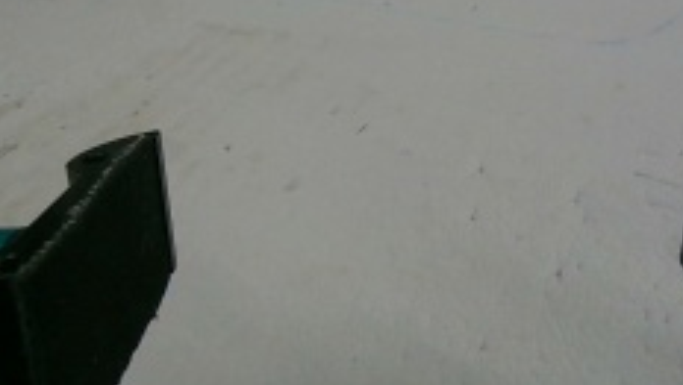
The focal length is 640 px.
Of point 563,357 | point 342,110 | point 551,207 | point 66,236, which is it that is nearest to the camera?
point 66,236

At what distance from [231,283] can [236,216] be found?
0.081 ft

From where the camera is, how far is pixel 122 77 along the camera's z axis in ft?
0.842

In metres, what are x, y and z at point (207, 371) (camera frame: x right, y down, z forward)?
(-0.030, 0.041, 0.152)

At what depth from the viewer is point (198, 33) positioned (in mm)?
277

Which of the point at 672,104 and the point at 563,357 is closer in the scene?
the point at 563,357

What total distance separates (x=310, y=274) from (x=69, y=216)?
10.1cm

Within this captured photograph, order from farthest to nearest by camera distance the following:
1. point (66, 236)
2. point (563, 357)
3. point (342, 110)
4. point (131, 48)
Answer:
1. point (131, 48)
2. point (342, 110)
3. point (563, 357)
4. point (66, 236)

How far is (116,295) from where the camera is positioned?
0.079 m

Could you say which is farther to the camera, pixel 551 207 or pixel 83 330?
pixel 551 207

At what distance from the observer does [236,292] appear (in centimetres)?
16.7

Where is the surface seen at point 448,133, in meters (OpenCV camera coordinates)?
(0.034, -0.019, 0.202)

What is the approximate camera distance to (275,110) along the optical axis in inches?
8.83

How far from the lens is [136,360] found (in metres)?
0.157

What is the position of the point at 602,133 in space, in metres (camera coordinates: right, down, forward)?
(0.079, -0.018, 0.191)

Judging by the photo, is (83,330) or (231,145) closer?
(83,330)

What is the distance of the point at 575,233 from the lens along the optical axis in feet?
0.541

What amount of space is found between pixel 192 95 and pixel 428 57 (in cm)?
8.9

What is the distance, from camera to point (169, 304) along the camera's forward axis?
16.7 centimetres

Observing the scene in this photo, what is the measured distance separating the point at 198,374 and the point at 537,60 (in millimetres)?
155

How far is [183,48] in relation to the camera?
0.268 m

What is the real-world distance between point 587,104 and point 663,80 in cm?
2.9

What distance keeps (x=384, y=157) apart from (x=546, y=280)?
0.064 metres
